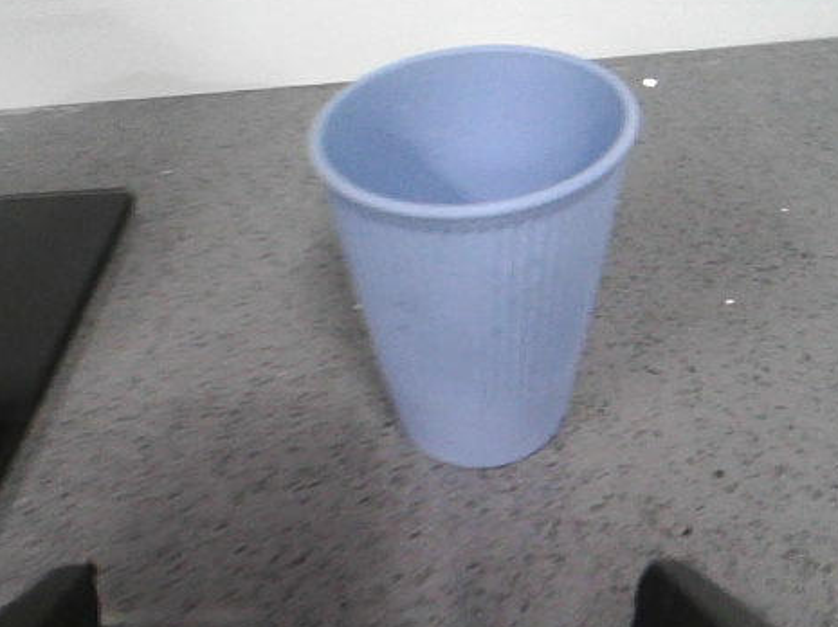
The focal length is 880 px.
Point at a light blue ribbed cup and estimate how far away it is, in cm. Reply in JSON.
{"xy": [469, 163], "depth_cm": 26.2}
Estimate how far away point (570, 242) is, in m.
0.203
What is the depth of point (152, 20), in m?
0.457
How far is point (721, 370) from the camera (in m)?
0.295
